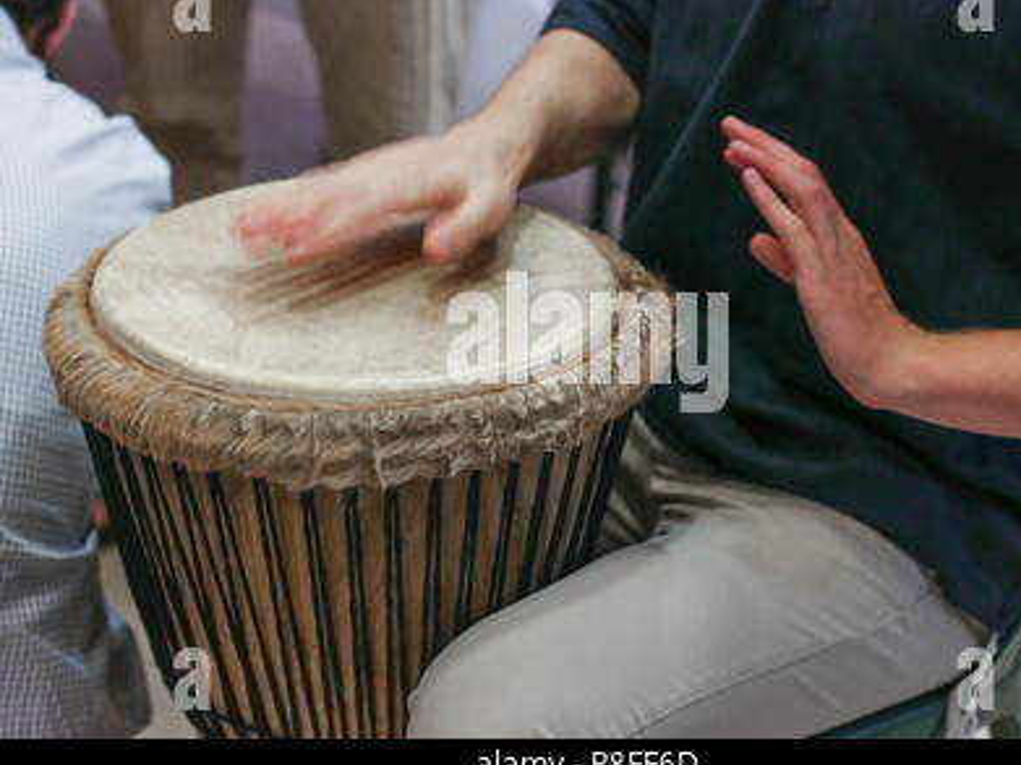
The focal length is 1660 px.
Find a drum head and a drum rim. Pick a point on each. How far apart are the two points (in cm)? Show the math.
Drum head: at (332, 306), depth ~ 107.4 cm
Drum rim: at (343, 421), depth ~ 98.1 cm
Offset in the image plane ~ 7.5 cm
Depth offset = 107.4 - 98.1 = 9.3 cm
Distance = sqrt(offset in the image plane**2 + depth offset**2) = sqrt(7.5**2 + 9.3**2) = 11.9 cm
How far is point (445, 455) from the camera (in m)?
1.003
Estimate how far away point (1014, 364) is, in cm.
100.8
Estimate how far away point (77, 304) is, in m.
1.077
